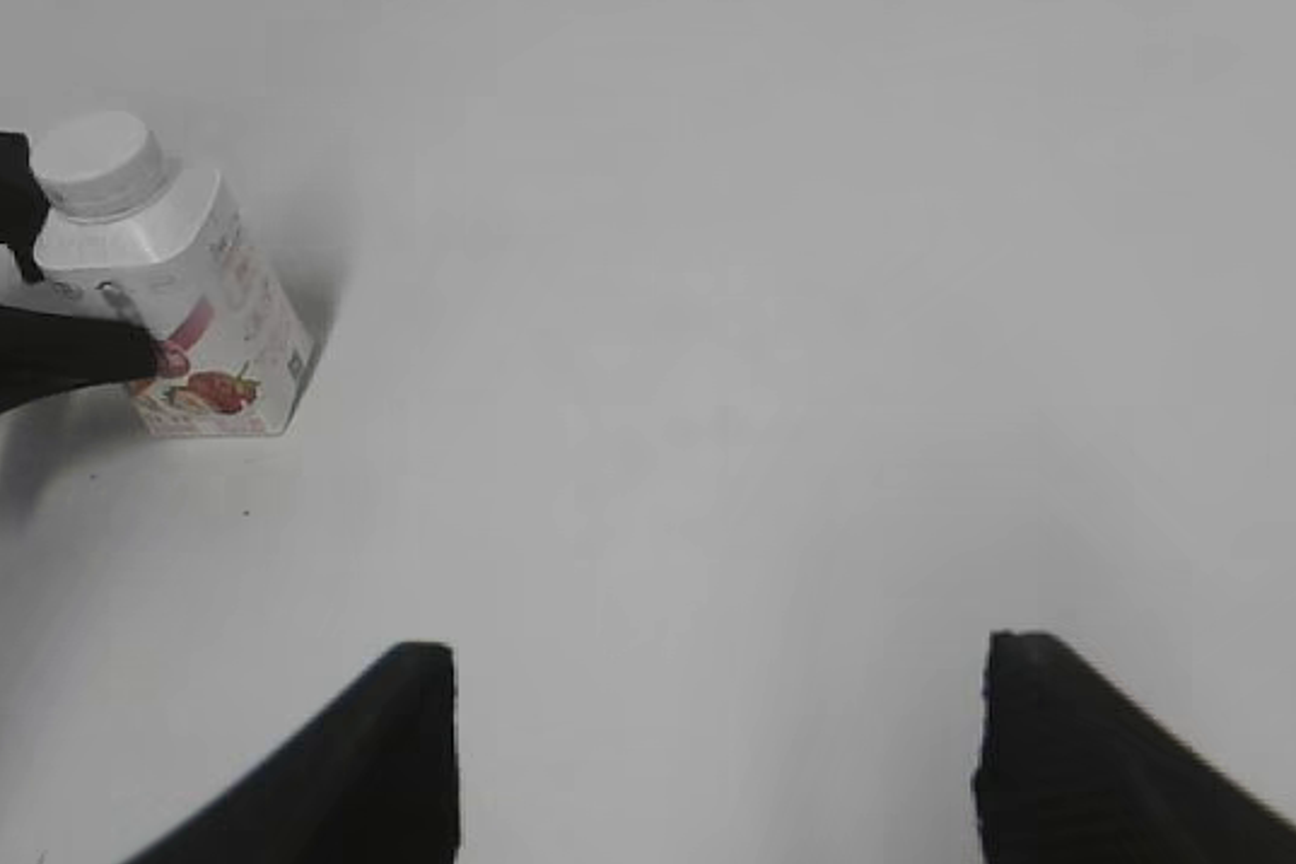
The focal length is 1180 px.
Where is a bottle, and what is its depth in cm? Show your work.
Location: (141, 244)
Opposite edges: (75, 121), (248, 434)
Size in pixels = √((248 − 75)² + (434 − 121)²) = 358 px
True size ≈ 12.0 cm
Depth = focal length × true size ÷ size in pixels = 1180 × 12.0 ÷ 358 = 39.6 cm
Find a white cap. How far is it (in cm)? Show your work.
Location: (97, 165)
Opposite edges: (47, 193), (154, 139)
Size in pixels = √((154 − 47)² + (193 − 139)²) = 120 px
True size ≈ 3.7 cm
Depth = focal length × true size ÷ size in pixels = 1180 × 3.7 ÷ 120 = 36.4 cm
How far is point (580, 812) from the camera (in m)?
0.358
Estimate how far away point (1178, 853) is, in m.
0.080
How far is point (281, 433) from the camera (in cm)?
44.9
